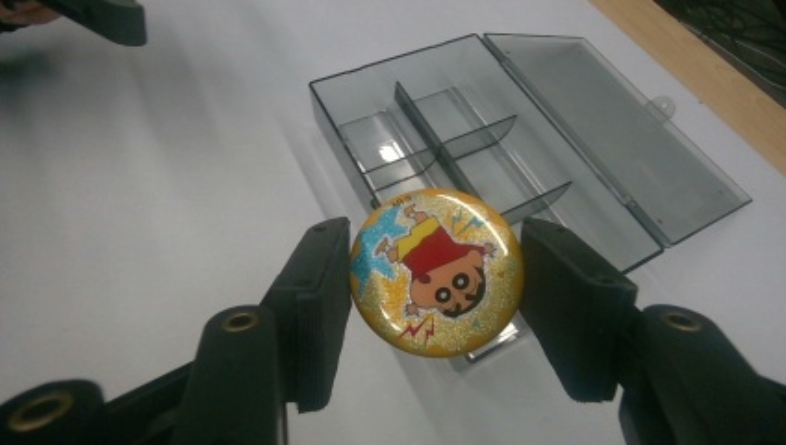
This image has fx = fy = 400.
the round badge breadth	3.7 cm.
